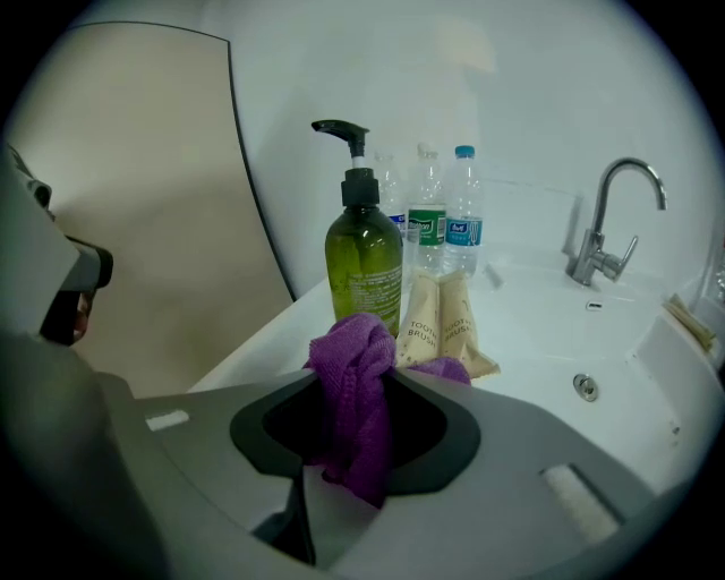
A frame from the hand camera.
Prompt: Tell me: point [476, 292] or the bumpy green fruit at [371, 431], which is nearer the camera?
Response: Not visible

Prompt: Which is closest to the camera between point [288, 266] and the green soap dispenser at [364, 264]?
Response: The green soap dispenser at [364, 264]

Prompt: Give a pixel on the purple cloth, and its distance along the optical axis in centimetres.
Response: [354, 397], 7.6cm

